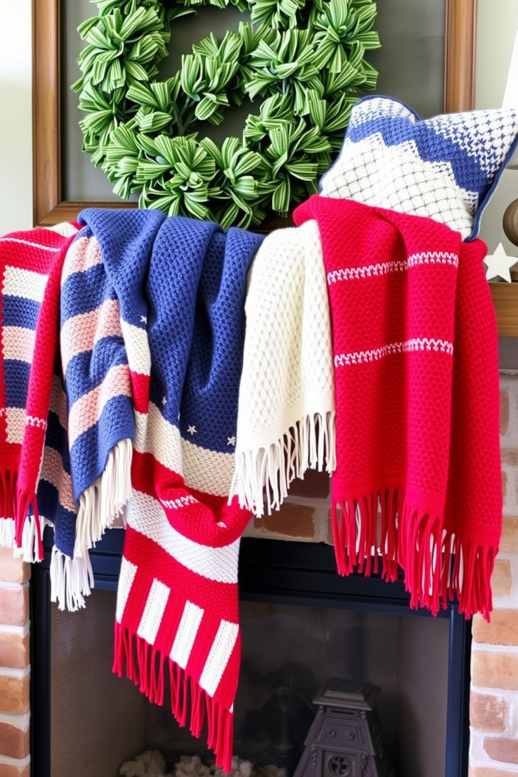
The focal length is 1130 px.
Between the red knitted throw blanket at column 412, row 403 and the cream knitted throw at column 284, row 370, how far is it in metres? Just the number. 0.24
